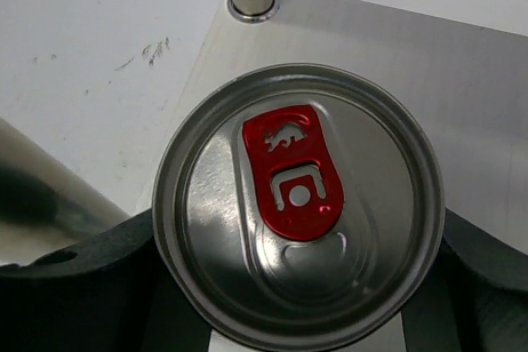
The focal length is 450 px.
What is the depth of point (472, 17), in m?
0.35
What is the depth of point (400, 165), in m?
0.09
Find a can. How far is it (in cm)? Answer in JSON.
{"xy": [298, 200], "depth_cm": 8.5}
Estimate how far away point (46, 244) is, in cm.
10.6
